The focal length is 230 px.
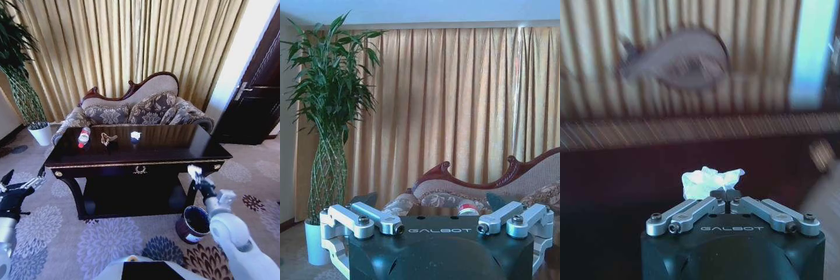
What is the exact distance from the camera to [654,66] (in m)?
1.646

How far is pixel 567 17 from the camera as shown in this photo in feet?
6.281

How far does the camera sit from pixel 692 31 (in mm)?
1660

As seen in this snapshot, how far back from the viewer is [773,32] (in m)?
2.115

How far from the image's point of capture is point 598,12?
6.285 ft

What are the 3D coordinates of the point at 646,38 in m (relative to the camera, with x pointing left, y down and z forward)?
(0.470, -0.889, 2.030)

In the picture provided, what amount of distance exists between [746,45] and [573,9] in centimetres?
150.1

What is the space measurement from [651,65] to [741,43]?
0.956 metres

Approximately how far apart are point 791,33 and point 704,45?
1.003 meters

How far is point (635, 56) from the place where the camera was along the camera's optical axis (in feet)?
5.441

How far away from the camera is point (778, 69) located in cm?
225.2

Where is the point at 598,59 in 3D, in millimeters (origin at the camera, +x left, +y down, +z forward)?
(888, -714, 2060)

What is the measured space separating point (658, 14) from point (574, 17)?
26.51 inches

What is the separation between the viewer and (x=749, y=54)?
86.65 inches

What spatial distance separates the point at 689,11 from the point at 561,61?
1.190 m

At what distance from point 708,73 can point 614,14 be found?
41.32 inches

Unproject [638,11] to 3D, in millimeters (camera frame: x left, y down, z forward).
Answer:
(513, -1076, 1942)

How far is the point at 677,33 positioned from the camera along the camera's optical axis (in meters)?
1.634
